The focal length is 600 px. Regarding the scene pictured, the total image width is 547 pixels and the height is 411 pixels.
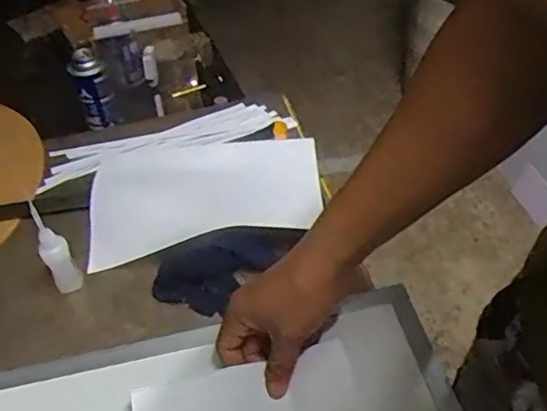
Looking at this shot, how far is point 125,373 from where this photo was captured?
1.762 feet

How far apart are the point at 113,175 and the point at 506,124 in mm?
472

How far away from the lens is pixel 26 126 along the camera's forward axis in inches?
32.76

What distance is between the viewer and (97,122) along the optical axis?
102.7cm

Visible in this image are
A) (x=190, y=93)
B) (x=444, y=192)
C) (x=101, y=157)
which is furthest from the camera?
(x=190, y=93)

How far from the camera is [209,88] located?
118.9 cm

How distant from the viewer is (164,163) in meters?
0.755

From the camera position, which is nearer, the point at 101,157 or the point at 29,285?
the point at 29,285

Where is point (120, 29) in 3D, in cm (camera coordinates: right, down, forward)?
(-23.7, -27.3, 92.3)

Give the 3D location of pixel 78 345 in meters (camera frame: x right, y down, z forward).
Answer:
(-0.199, 0.142, 0.605)

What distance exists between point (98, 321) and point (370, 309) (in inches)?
11.03

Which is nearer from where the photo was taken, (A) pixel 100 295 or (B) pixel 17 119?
(A) pixel 100 295

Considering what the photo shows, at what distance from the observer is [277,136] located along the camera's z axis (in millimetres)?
780

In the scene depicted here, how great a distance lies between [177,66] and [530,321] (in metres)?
0.838

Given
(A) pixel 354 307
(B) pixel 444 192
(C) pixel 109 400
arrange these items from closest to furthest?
(B) pixel 444 192 < (C) pixel 109 400 < (A) pixel 354 307

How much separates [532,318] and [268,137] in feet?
1.386

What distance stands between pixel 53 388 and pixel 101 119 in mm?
584

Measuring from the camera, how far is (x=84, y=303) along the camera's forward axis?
628mm

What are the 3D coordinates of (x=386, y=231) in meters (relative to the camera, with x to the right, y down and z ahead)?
(0.089, 0.020, 0.469)

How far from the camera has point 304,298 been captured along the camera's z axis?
1.521 ft

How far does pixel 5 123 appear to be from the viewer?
838mm

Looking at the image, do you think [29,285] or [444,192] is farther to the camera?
[29,285]

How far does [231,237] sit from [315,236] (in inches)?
6.65
